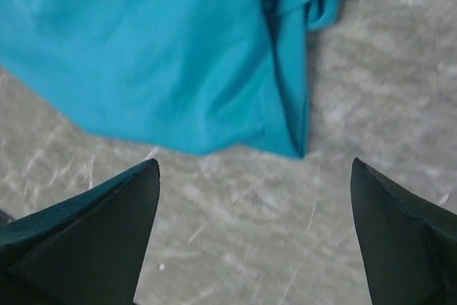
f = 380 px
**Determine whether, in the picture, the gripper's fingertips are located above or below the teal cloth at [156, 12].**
Below.

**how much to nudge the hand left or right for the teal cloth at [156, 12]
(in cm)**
Left by 6.5 cm.

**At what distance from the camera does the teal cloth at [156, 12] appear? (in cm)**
24.0 cm.

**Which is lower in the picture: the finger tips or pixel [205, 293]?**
Pixel [205, 293].

